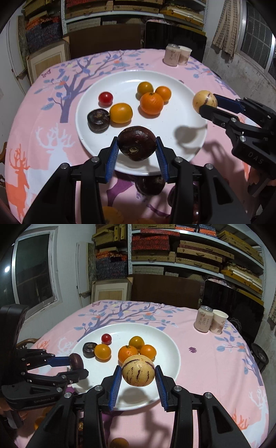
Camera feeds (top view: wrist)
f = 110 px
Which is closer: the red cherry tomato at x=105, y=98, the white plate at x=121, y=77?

The red cherry tomato is closest.

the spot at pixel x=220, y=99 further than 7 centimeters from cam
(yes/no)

yes

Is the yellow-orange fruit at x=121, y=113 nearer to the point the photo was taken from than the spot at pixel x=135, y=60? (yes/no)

yes

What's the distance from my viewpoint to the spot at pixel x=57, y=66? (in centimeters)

The depth is 38.0 centimeters.

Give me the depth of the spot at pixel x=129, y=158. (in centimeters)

11.1 centimeters or so.

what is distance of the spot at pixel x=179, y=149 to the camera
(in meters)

0.161 meters, roughly.

